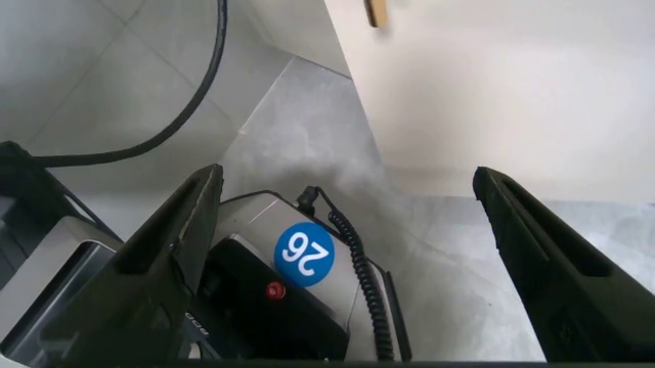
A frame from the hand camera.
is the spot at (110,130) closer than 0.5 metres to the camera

No.

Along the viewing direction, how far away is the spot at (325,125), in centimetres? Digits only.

83.5

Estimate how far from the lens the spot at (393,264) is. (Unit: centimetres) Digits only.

69.7

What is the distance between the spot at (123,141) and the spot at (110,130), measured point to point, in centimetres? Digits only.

3.6

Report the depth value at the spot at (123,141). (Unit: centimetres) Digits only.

67.4

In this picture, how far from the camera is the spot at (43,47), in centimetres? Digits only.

50.3

